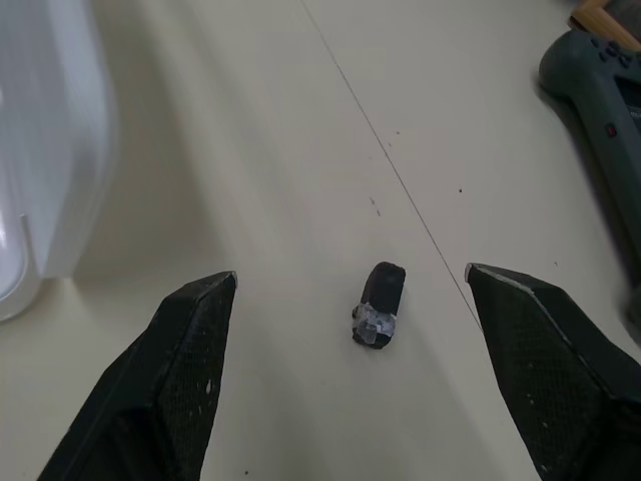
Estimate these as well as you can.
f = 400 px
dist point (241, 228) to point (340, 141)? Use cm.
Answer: Approximately 7.8 centimetres.
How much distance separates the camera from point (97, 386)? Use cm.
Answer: Approximately 6.0 centimetres.
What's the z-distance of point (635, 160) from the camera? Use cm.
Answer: Approximately 23.5 centimetres.
